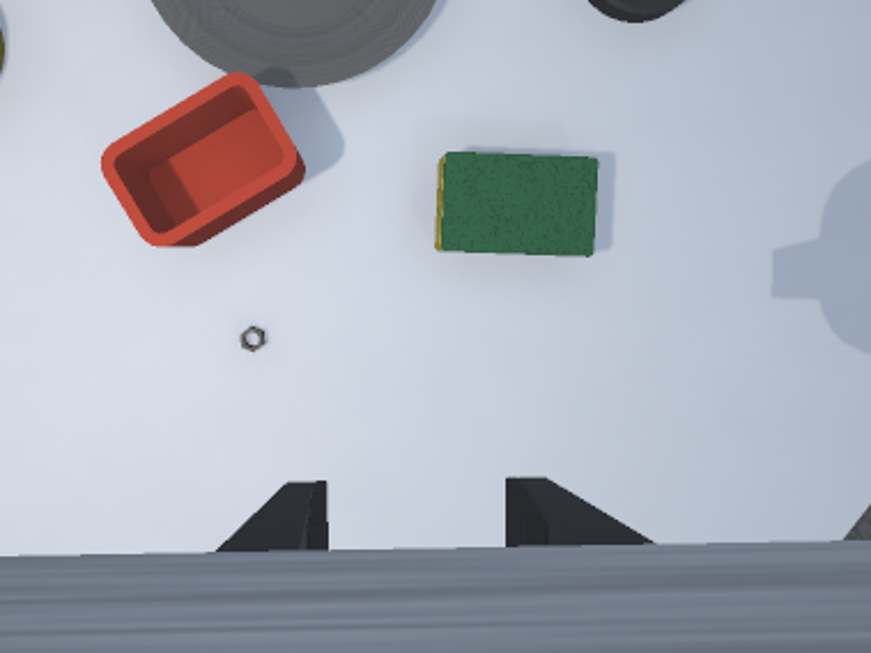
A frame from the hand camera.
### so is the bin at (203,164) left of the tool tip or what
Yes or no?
yes

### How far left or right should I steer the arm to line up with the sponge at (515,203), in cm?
Roughly 9.3 cm to the right.

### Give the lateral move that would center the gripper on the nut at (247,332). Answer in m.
Roughly 0.091 m to the left.

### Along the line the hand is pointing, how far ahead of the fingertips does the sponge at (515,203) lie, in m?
Estimated 0.310 m.

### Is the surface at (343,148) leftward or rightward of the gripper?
Should be left.

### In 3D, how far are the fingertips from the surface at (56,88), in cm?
It's 44.5 cm.

